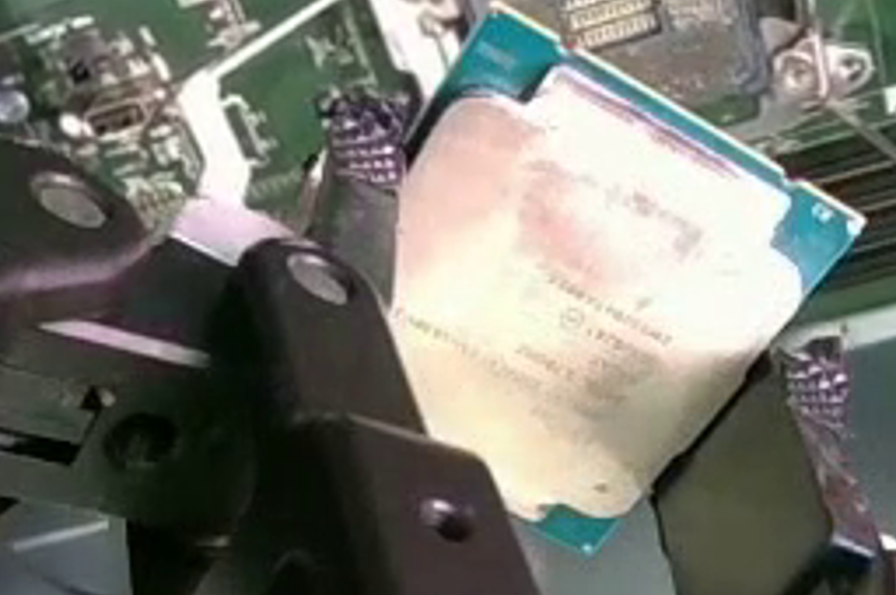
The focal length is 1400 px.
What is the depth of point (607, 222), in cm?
13.9
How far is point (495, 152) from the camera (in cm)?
13.6
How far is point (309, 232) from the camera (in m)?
0.128
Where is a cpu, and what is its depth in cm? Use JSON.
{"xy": [621, 285], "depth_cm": 14.3}
